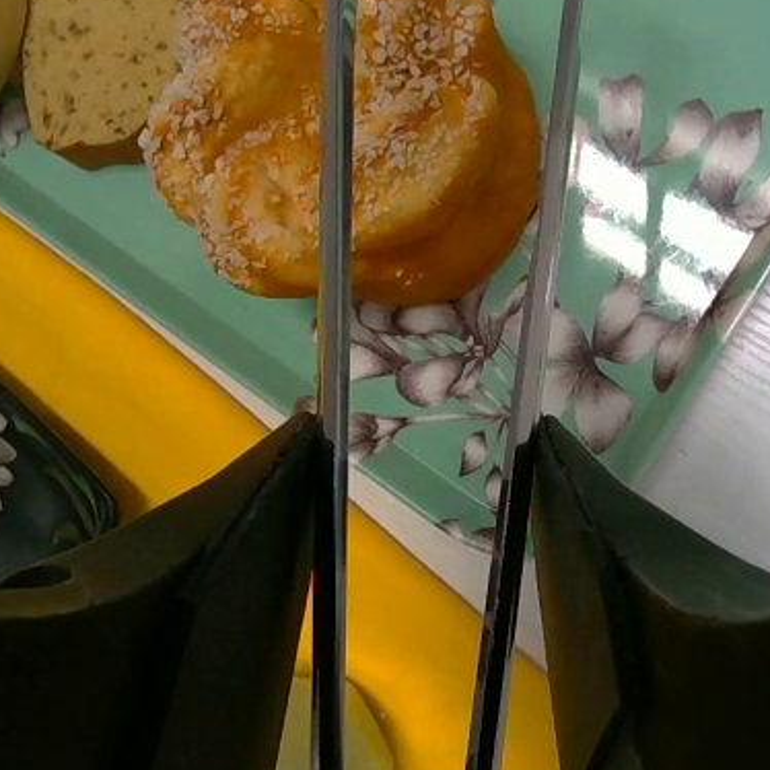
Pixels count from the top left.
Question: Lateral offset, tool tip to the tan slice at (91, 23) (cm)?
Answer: Left 14.7 cm.

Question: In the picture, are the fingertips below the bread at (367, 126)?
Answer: Yes.

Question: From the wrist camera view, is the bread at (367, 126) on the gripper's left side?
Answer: Yes.

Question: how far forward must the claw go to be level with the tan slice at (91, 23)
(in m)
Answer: Around 0.226 m.

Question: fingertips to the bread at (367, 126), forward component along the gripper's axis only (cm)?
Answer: Around 10.5 cm.

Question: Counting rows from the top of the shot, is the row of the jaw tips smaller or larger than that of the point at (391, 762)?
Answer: Smaller.

